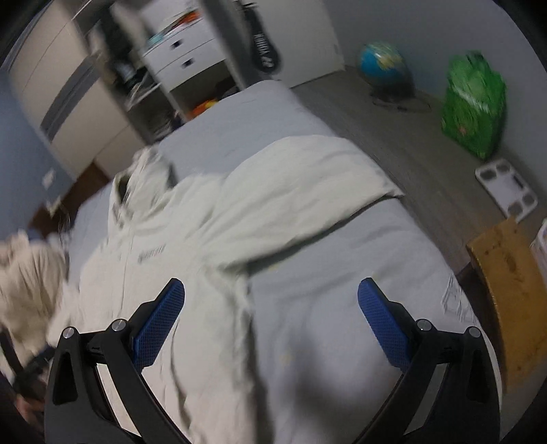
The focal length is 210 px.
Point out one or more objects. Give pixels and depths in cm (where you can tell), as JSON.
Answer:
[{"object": "green bag", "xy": [476, 102]}, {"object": "globe", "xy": [384, 65], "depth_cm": 79.5}, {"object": "wooden board", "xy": [509, 294]}, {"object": "white scale", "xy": [509, 191]}]

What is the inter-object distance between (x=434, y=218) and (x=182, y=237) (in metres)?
0.759

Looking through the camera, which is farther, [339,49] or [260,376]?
[339,49]

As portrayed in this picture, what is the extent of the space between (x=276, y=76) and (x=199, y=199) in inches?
73.00

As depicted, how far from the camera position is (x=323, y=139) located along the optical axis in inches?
12.20

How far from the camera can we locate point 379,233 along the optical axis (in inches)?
8.51

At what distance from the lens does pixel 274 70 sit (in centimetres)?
156.9

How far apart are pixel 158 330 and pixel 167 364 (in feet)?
0.570

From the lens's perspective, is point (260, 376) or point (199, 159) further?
point (199, 159)

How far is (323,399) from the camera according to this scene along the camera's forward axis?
0.134 metres

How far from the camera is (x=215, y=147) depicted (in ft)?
1.746

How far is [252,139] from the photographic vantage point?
479mm

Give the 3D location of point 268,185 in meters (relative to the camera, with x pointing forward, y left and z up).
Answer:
(0.277, 0.005, 0.048)

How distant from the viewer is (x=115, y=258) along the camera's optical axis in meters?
0.386

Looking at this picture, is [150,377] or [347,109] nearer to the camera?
[150,377]

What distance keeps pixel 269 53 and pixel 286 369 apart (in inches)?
81.94

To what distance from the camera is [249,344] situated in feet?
0.649

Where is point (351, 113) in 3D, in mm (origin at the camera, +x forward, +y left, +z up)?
(1121, -491, 680)
